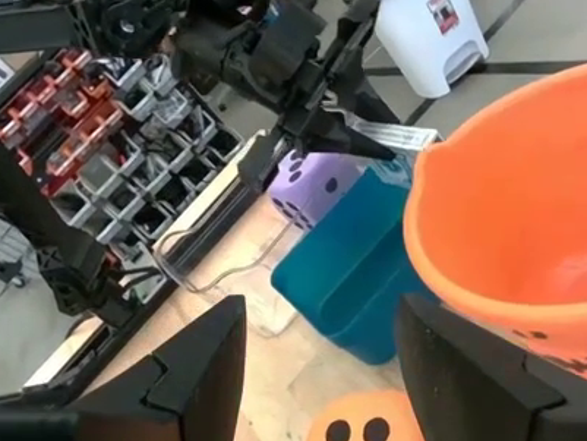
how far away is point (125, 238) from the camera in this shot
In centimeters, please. About 226.5 centimeters from the camera.
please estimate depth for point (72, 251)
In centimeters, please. 60.6 centimeters from the camera.
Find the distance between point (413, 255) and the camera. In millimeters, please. About 261 millimeters from the camera.
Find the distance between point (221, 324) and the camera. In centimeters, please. Looks like 8.5 centimeters.
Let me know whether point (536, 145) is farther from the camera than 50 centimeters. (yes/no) No.
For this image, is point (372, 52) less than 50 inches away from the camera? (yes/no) No.
